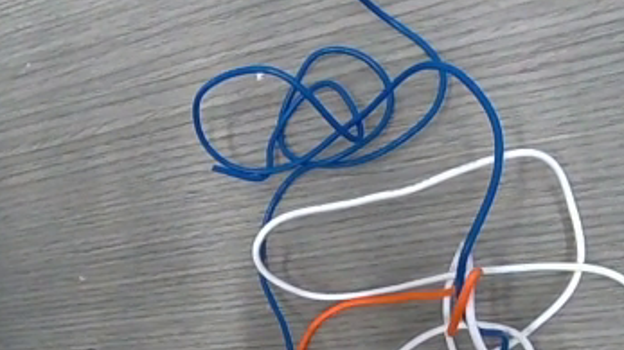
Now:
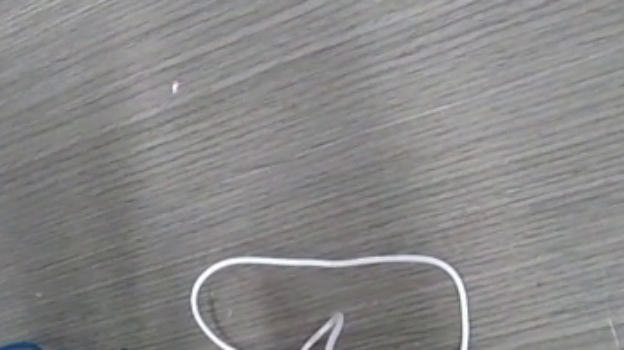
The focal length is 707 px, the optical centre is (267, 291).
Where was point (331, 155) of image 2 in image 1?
[424, 173]
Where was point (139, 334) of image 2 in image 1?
[182, 338]
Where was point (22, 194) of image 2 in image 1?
[79, 168]
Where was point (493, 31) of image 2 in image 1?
out of view
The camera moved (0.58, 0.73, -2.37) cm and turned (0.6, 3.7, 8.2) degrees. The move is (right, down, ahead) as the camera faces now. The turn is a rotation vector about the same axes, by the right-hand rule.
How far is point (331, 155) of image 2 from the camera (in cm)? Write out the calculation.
Same point in image 1: (424, 173)
Lens distortion: small
With the camera's turn undone = (424, 173) rotated by (-0.6, -3.7, -8.2) degrees = (359, 164)
Shift in x = 359 − 331 = 28 px
Pixels from centre = 359 − 267 = 92 px
Depth = (focal length × move right − pixels from centre × move ahead) ÷ shift = (707 × 0.58 − 92 × (-2.37)) ÷ 28 = (410.06 − (-218.04)) ÷ 28 = 628.1 ÷ 28 = 22.4 cm
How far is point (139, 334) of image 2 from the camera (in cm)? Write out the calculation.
Same point in image 1: (182, 338)
Lens distortion: small
With the camera's turn undone = (182, 338) rotated by (-0.6, -3.7, -8.2) degrees = (144, 361)
Shift in y = 361 − 334 = 27 px
Pixels from centre = 361 − 291 = 70 px
Depth = (focal length × move down − pixels from centre × move ahead) ÷ shift = (707 × 0.73 − 70 × (-2.37)) ÷ 27 = (516.11 − (-165.9)) ÷ 27 = 682.01 ÷ 27 = 25.3 cm
